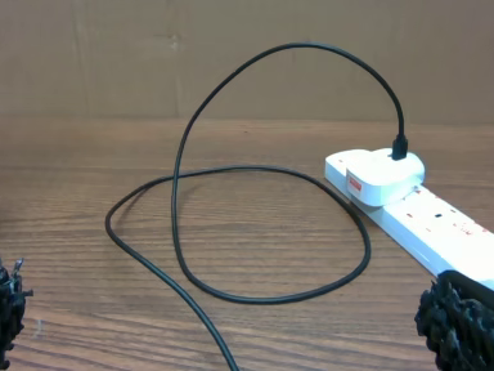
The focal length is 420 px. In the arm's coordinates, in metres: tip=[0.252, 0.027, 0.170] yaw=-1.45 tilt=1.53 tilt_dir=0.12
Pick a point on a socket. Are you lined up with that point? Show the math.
Socket: at (429, 217)
Where the gripper would land, going straight down: below the image
Offset right in the image ≈ 0.166 m
Offset up in the image ≈ 0.225 m
Image right, in the arm's axes = (cos(yaw), sin(yaw)) = (cos(-1.45), sin(-1.45)) = (0.121, -0.993)
Image up, in the arm's axes = (-sin(yaw), cos(yaw)) = (0.993, 0.121)
Move = offset right · image right + offset up · image up = 0.166 · (0.121, -0.993) + 0.225 · (0.993, 0.121) = (0.244, -0.138) m
Goal = tip + move = (0.252, 0.027) + (0.244, -0.138) = (0.496, -0.111) m
Length of the move = √(0.244² + (-0.138)²) = 0.280 m
Lined up (within 0.02 m)? 0.280 ≥ 0.02, so no
